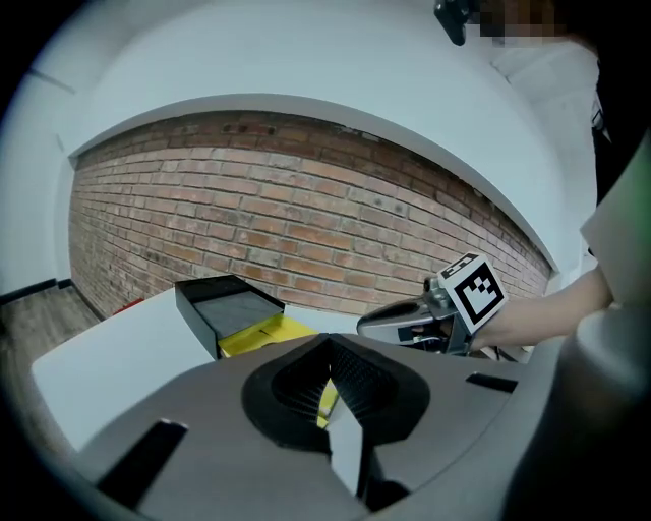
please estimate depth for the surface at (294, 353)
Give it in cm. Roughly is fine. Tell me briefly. Estimated at 8 centimeters.
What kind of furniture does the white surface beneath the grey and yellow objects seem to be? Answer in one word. Table
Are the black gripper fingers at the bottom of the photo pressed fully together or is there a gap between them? There is a gap between them.
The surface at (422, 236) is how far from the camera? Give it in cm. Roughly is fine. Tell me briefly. Close to 56 centimeters.
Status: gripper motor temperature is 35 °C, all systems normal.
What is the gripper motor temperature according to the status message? The gripper motor temperature is 35 °C.
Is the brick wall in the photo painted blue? No, the bricks are a reddish-brown colour, not blue.
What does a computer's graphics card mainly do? It processes and produces the images shown on the screen.
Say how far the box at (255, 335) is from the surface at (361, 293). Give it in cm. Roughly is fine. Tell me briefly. Around 39 centimeters, point to point.
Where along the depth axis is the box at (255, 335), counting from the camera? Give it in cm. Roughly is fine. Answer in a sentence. It's 34 centimeters away.
